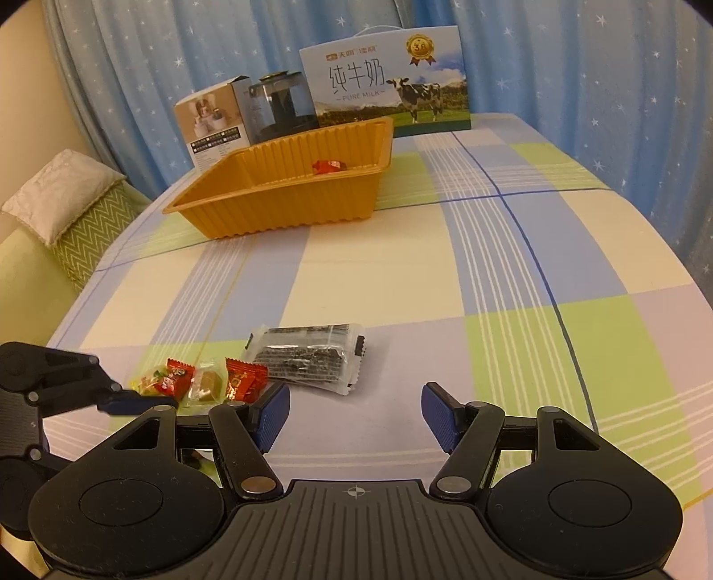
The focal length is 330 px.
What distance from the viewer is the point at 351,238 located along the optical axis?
1.091 feet

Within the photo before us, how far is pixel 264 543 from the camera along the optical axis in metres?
0.04

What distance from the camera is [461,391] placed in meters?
0.19

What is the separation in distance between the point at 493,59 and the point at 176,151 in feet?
3.74

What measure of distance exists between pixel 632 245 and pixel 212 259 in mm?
463

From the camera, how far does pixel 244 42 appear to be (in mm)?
665

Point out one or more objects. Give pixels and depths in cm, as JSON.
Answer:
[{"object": "milk box", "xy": [388, 89], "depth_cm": 48.0}, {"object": "dark seaweed packet", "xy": [308, 357], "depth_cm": 21.1}, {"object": "checked tablecloth", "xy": [490, 268], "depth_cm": 26.2}, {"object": "orange tray", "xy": [250, 214], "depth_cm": 35.0}]

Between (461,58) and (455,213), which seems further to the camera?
(461,58)

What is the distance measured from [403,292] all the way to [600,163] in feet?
2.38

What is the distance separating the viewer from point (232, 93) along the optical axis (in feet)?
1.60

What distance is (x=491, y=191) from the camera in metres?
0.35

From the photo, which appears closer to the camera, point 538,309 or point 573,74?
point 538,309

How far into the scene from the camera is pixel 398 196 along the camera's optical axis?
0.38 metres

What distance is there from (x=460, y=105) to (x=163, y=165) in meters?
1.17

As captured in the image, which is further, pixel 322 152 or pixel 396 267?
pixel 322 152

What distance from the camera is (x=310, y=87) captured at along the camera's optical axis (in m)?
0.48

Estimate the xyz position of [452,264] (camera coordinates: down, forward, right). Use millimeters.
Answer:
(-37, 275, 82)

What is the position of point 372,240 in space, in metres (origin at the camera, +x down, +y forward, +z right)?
(-0.067, 0.323, 0.017)
